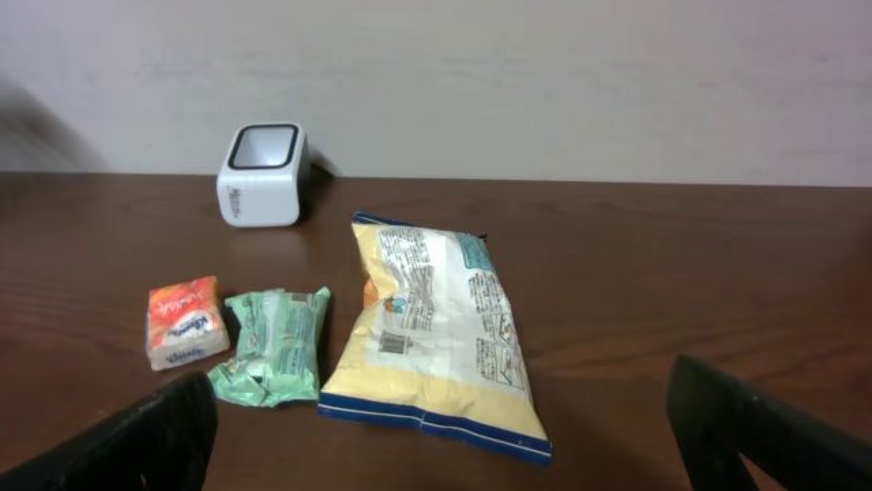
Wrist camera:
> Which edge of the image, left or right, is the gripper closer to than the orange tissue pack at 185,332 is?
right
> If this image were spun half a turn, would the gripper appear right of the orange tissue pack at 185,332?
no
